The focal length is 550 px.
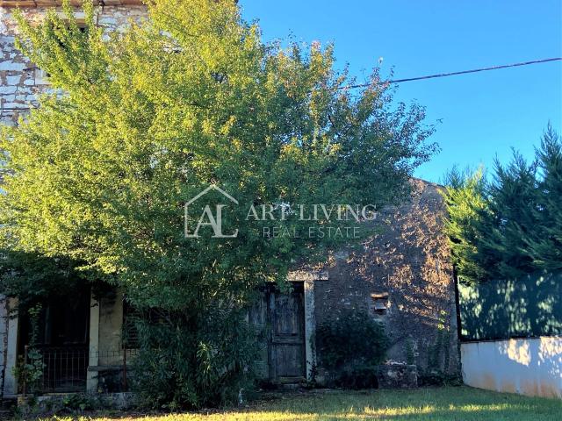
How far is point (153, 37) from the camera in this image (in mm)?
8211

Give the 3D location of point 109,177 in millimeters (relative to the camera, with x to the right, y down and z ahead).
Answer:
(-2267, -435, 7305)

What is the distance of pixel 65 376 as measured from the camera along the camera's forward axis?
10.5 m

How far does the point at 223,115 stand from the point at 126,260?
2.28 metres

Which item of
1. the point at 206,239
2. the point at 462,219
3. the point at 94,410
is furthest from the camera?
the point at 462,219

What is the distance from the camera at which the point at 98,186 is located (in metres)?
7.40

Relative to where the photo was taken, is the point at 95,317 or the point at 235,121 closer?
the point at 235,121

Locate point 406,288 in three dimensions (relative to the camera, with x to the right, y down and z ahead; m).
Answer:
(2.63, 1.65, 11.63)

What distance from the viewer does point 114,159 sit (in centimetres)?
723

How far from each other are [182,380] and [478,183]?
6589 mm

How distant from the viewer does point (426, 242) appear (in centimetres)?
1180

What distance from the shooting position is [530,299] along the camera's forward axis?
353 inches

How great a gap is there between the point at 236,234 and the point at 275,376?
17.2ft

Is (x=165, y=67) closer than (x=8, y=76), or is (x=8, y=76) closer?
(x=165, y=67)

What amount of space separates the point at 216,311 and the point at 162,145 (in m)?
2.76

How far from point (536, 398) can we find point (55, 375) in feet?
27.3

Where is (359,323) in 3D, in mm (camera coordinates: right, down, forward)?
(1580, 2269, 11125)

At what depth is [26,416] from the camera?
8500 millimetres

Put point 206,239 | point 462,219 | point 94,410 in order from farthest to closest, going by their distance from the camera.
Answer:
1. point 462,219
2. point 94,410
3. point 206,239

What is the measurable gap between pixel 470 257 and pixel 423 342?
209 centimetres

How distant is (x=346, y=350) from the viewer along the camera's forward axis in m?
10.9

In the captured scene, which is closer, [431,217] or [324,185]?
[324,185]

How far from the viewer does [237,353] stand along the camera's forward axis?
26.8ft
